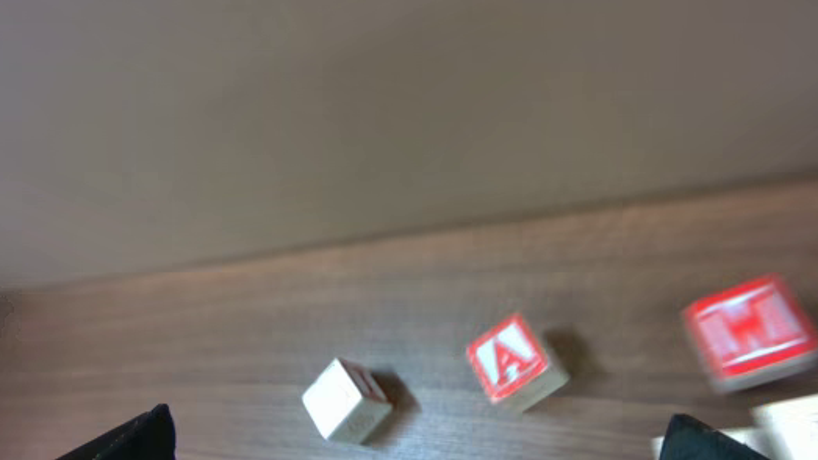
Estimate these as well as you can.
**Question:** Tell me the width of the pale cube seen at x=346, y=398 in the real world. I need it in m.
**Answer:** 0.039

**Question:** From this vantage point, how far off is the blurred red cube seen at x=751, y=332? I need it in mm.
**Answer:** 179

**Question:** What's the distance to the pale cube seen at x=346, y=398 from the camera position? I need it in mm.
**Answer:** 264

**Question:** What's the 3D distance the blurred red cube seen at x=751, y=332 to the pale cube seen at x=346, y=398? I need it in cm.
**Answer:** 18.4

